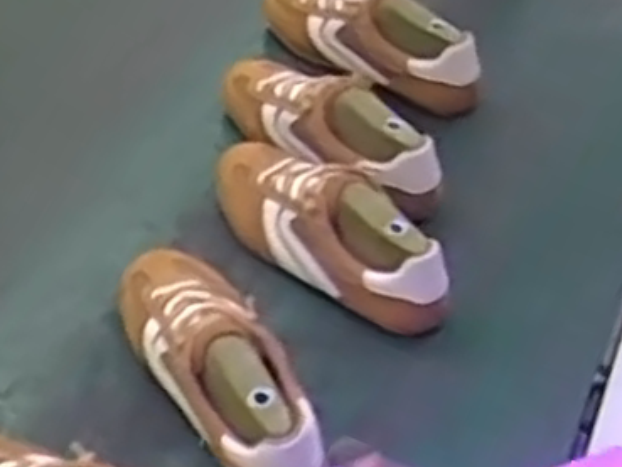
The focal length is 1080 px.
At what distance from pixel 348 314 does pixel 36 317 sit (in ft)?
0.86

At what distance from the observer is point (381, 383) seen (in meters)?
0.85

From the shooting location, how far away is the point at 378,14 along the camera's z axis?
1.02 meters

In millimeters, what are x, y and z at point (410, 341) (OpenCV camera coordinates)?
(79, 86, 856)

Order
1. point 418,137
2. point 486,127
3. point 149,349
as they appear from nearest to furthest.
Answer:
point 149,349 < point 418,137 < point 486,127

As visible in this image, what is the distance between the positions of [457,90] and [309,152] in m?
0.16

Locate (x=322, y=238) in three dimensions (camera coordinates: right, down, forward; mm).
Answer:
(10, 4, 866)

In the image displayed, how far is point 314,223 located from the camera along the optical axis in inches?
33.99

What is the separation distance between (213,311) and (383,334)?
143 millimetres

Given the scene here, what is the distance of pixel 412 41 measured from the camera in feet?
3.32

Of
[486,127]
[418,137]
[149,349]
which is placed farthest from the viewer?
[486,127]

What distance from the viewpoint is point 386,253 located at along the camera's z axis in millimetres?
828

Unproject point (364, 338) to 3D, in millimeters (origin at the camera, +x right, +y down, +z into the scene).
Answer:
(43, 83, 863)

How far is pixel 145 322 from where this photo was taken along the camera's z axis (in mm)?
830

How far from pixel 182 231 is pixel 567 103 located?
1.361 ft

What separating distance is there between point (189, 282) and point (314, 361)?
11.5 centimetres

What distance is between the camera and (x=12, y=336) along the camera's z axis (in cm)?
91.7

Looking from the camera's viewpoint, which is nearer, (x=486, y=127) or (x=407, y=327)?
(x=407, y=327)

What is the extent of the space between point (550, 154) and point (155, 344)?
0.45 m

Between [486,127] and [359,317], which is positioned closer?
[359,317]

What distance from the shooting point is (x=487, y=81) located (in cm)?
107.1

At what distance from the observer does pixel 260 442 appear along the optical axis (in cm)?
71.2

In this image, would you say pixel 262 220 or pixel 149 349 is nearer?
pixel 149 349
